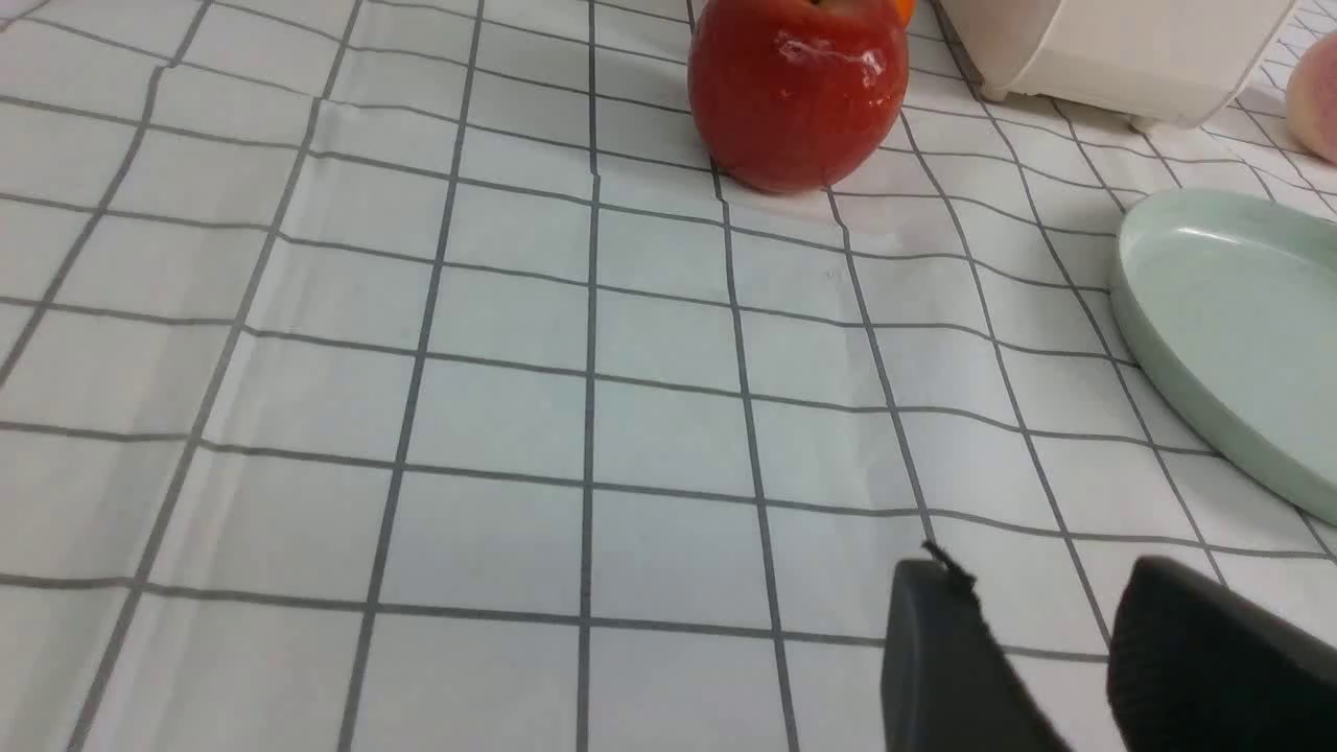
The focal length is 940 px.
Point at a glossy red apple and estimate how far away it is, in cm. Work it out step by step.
Pixel: (800, 61)
Edge pixels: (689, 96), (902, 96)
Span in the image = 902 - 689 = 213 px
Physical span ~ 6.9 cm
Distance from the camera = focal length * physical span / span in the image = 940 * 6.9 / 213 = 30.5 cm
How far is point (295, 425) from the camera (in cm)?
21.5
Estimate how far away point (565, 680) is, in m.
0.191
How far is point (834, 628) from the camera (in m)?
0.219
